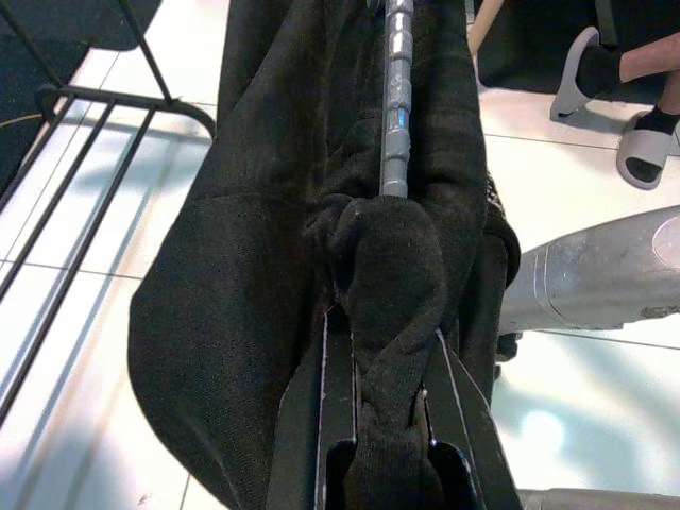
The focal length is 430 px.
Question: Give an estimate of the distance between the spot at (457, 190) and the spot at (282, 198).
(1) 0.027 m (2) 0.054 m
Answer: 2

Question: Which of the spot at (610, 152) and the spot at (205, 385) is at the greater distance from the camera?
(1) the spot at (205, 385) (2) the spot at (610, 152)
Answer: 2

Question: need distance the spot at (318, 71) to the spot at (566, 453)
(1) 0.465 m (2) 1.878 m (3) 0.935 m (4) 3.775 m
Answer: 3

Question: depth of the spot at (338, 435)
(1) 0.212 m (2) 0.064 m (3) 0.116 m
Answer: 2

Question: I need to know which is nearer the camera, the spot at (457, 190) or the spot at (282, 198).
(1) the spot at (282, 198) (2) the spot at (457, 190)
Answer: 2

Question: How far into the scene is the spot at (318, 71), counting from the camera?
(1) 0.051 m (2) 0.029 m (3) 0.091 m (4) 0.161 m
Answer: 4

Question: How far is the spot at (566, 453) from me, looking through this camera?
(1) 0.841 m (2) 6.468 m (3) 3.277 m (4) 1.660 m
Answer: 1

